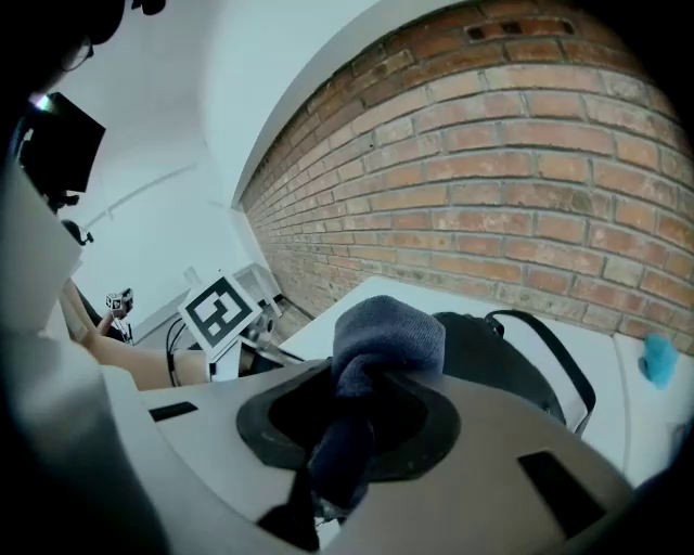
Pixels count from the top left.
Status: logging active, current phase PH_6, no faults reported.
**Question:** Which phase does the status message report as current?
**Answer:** PH_6

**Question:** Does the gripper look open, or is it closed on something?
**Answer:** Closed on something

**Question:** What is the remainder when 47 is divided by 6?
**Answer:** The remainder is 5.

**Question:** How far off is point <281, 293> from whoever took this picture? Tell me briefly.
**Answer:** Its depth is about 2259 millimeters.

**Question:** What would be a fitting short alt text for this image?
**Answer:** Gripper holding cloth near brick wall

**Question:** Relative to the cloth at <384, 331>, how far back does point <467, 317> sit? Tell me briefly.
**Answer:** Around 120 millimeters, I think.

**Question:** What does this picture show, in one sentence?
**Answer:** A wide-angle wrist-camera view shows a bunched blue-grey cloth at the gripper, with a dark bag on a white surface, a brick wall and a person's arm with a black-and-white marker behind.

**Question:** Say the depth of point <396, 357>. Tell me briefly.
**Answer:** The depth is 88 millimeters.

